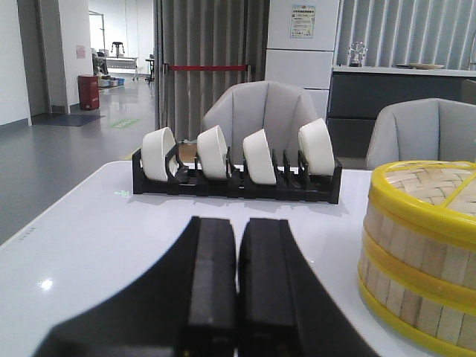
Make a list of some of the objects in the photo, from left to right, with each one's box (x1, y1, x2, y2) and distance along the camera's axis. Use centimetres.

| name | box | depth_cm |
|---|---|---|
| black dish rack | [132, 144, 342, 204] | 72.8 |
| white cup | [141, 127, 178, 181] | 69.3 |
| white cup | [197, 125, 227, 180] | 70.1 |
| gray chair | [202, 81, 318, 165] | 156.6 |
| white cup | [242, 129, 276, 185] | 68.4 |
| white cup | [298, 118, 335, 176] | 69.2 |
| yellow bamboo steamer | [358, 161, 476, 357] | 35.3 |
| gray chair | [366, 98, 476, 170] | 109.1 |

